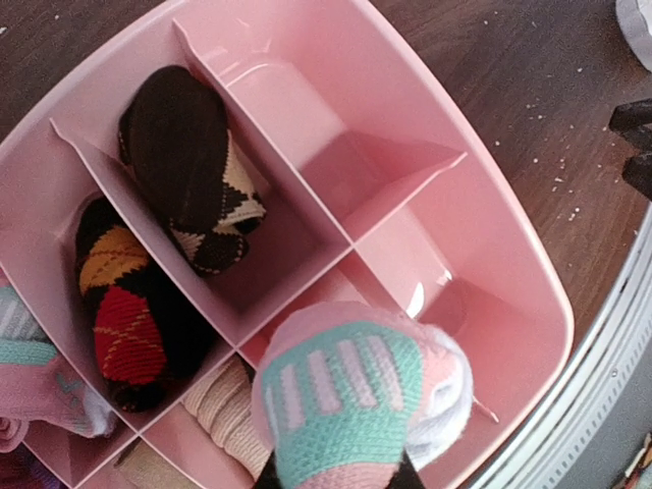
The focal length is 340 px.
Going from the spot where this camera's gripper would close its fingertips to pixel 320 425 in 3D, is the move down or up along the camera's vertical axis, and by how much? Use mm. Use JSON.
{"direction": "up", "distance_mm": 21}

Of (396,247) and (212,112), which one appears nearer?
(212,112)

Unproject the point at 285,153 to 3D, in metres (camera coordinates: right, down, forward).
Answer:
(-0.028, -0.058, 0.187)

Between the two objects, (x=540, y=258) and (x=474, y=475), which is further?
(x=474, y=475)

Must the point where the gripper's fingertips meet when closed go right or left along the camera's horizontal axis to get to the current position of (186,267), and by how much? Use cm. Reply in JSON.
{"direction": "left", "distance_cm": 6.5}

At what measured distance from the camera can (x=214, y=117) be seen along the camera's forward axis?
0.122 m

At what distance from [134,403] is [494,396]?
0.169 metres

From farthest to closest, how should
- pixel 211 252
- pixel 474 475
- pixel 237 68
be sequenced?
1. pixel 474 475
2. pixel 237 68
3. pixel 211 252

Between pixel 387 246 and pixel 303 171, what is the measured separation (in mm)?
67

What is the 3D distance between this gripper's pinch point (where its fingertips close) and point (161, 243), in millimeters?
96

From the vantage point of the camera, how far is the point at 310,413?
2.42 inches

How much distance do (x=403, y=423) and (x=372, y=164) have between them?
0.162 metres

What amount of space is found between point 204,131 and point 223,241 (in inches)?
1.87

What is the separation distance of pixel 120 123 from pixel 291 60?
4.14 inches

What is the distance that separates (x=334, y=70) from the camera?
6.37 inches

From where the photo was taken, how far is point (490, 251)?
0.168 meters

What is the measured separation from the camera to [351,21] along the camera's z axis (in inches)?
4.88

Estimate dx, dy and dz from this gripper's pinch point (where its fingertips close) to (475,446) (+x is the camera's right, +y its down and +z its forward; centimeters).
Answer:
(6.8, 4.1, 4.8)

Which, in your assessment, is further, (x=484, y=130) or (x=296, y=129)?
(x=484, y=130)

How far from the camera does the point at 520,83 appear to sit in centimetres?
22.9

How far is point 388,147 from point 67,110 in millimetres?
152

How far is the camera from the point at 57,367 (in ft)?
0.311

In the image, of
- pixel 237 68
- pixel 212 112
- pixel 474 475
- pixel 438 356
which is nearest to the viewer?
pixel 438 356

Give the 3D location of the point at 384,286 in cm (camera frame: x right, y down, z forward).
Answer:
(3.0, 1.9, 20.6)

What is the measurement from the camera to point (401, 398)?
6.5 cm

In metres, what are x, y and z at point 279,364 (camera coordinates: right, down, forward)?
(-0.012, 0.024, 0.073)

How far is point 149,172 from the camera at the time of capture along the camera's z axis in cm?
11.8
